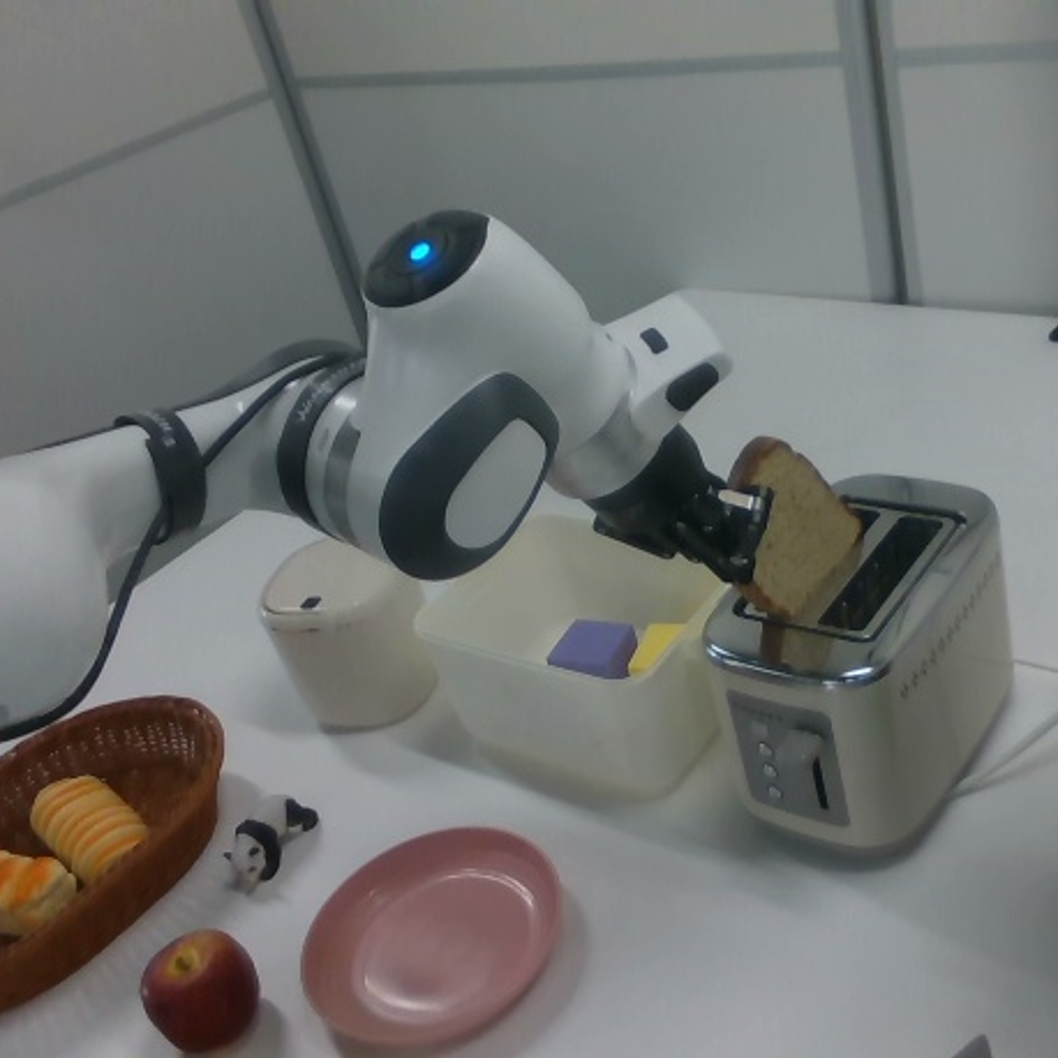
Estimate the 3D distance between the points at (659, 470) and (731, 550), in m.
0.124
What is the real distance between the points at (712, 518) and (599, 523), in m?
0.088
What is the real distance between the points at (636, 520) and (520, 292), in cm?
19.0
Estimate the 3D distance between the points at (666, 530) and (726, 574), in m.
0.079
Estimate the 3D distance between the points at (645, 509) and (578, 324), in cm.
14.0
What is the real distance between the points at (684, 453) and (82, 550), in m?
0.366
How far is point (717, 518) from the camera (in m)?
0.867
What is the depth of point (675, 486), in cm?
82.6
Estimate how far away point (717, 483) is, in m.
0.858
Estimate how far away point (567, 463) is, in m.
0.770
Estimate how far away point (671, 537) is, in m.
0.898
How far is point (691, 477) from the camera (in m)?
0.835
